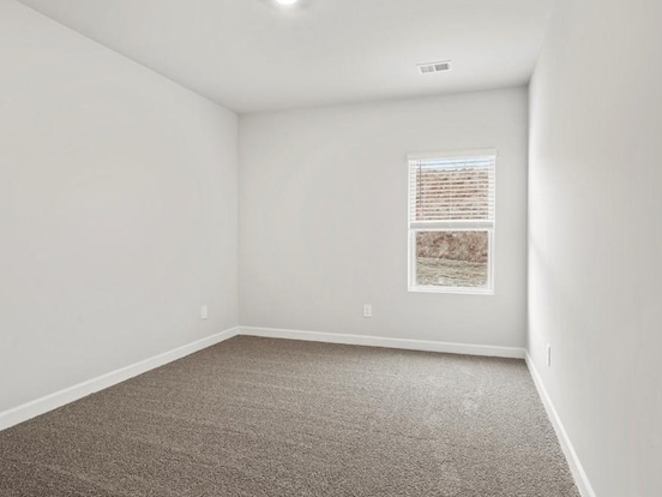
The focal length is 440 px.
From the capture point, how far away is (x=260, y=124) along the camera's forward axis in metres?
4.94

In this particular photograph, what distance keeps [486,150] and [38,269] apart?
369 centimetres

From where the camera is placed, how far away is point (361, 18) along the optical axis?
279 centimetres

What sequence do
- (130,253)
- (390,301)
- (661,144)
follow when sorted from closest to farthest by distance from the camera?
(661,144) < (130,253) < (390,301)

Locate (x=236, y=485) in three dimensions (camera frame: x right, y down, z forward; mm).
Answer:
(-424, 1072, 2006)

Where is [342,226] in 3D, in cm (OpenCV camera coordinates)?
(12, -23, 460)

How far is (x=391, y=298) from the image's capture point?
4.44 m

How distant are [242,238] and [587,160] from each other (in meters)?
3.83

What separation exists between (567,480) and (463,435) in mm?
602

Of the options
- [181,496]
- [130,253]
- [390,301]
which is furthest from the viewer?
[390,301]

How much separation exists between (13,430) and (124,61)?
8.72 feet

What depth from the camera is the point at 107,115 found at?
3332 mm

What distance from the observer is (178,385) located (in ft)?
11.0

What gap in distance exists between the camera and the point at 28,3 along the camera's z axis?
8.91ft

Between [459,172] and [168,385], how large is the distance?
3.18 m

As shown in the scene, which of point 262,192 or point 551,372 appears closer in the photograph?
point 551,372

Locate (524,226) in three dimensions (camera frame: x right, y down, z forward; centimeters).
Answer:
(181, -21, 400)

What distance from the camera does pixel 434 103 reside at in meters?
4.24

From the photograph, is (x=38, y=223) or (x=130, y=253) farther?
(x=130, y=253)

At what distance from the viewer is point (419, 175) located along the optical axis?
4367 mm

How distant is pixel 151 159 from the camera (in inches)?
148

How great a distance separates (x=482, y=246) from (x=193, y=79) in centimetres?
310

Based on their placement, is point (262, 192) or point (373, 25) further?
point (262, 192)
